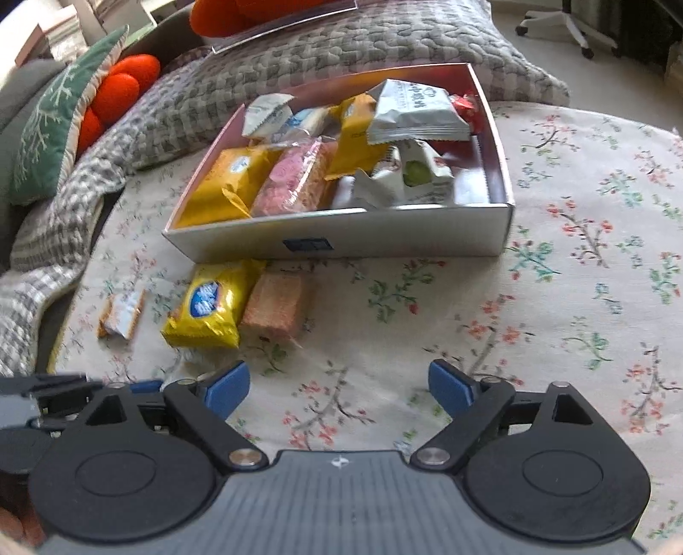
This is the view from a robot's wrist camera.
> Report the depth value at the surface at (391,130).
approximately 6.8 inches
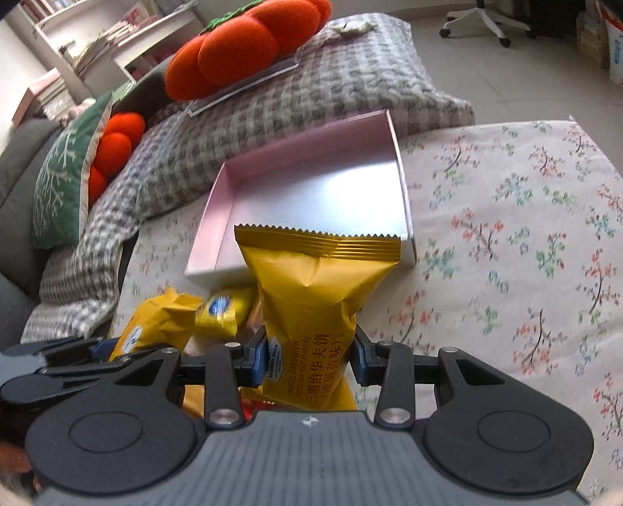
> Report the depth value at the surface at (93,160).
approximately 20.7 inches
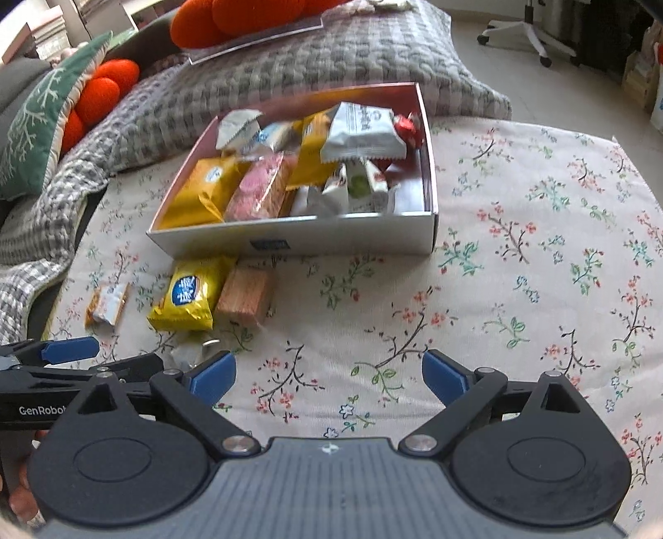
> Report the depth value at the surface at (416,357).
approximately 7.5 inches
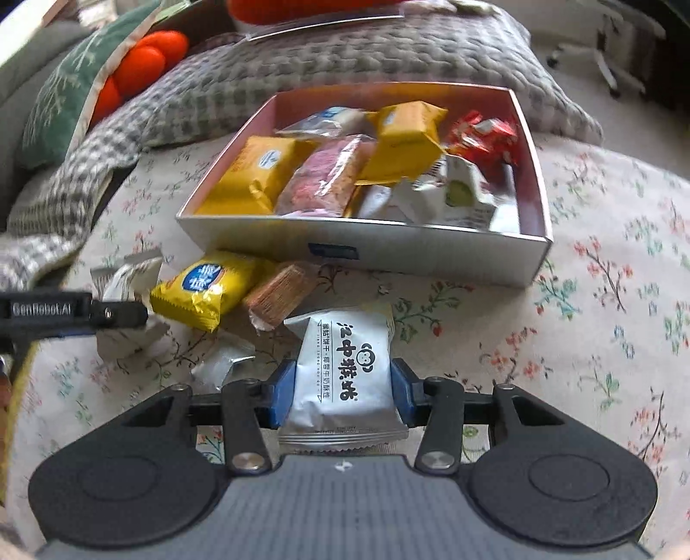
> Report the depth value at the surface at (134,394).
approximately 7.8 inches
